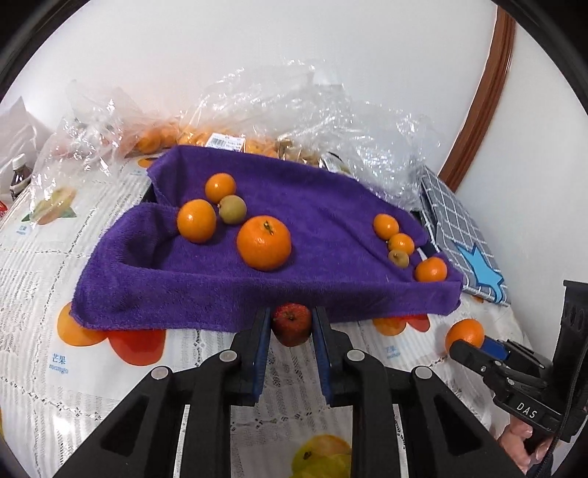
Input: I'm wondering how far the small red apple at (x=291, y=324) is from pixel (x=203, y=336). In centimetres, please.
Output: 6.1 cm
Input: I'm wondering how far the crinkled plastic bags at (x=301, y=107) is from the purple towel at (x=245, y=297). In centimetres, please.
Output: 36.2 cm
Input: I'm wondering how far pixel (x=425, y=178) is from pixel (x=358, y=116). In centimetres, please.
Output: 19.1 cm
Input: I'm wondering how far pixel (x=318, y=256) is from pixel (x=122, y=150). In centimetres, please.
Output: 28.3 cm
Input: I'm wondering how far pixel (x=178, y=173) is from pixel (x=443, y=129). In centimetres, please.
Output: 68.0 cm
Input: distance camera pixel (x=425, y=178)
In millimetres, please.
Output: 385 mm
